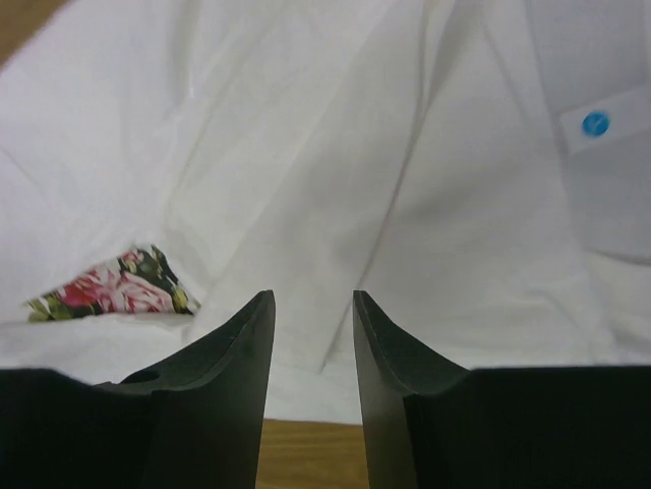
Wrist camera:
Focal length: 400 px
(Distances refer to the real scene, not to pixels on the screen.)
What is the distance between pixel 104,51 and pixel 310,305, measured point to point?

My estimate is 17.2 cm.

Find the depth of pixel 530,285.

Approximately 17.4 cm.

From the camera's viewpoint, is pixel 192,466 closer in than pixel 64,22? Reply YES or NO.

YES

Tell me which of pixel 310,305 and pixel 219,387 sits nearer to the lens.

Closer: pixel 219,387

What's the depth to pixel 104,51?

Roughly 20.5 cm from the viewpoint.

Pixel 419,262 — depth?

18.9 cm, roughly.

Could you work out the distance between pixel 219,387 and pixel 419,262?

My estimate is 13.1 cm.

